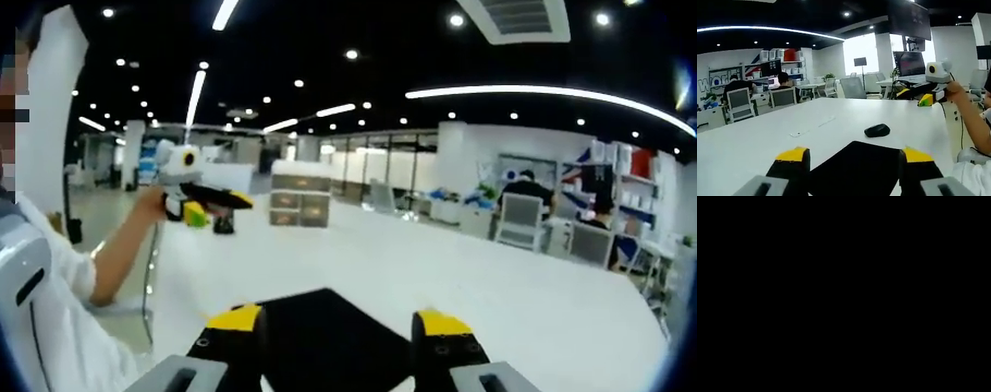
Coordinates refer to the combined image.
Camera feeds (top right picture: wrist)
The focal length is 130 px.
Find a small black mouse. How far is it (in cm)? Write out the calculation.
Location: (876, 130)
Edge pixels: (864, 132), (890, 128)
Size in pixels = sqrt((890 - 864)^2 + (132 - 128)^2) = 26 px
Real size ≈ 9.6 cm
Depth = focal length * real size / size in pixels = 130 * 9.6 / 26 = 48.0 cm
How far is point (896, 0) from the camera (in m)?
0.798
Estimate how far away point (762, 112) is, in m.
2.085
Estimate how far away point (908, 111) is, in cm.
67.2
